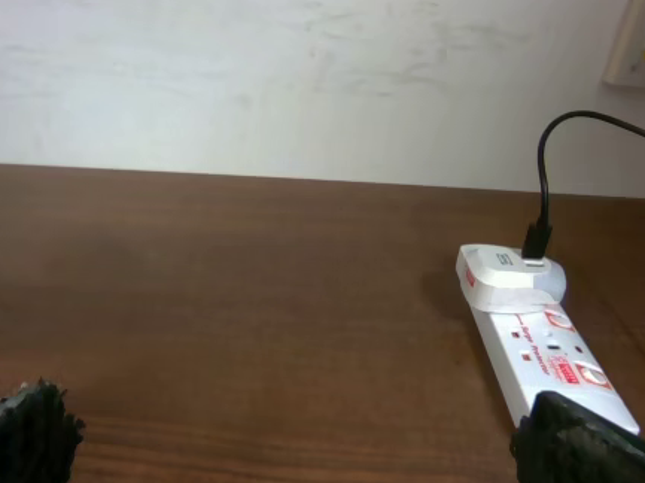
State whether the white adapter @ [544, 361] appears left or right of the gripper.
right
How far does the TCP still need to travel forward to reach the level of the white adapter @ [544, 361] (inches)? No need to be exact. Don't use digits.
seven inches
